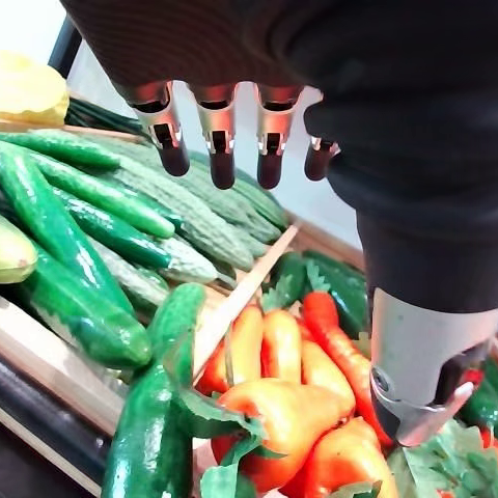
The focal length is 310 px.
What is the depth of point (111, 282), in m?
0.22
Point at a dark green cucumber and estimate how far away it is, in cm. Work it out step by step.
Location: (42, 212)
Edge pixels: (40, 243), (72, 221)
Span in pixels = √((72 − 40)² + (243 − 221)²) = 39 px
Actual span ≈ 2.6 cm
Distance from the camera = focal length × actual span / span in pixels = 310 × 2.6 / 39 = 20.7 cm
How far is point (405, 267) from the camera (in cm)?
7.0
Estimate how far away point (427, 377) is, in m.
0.08
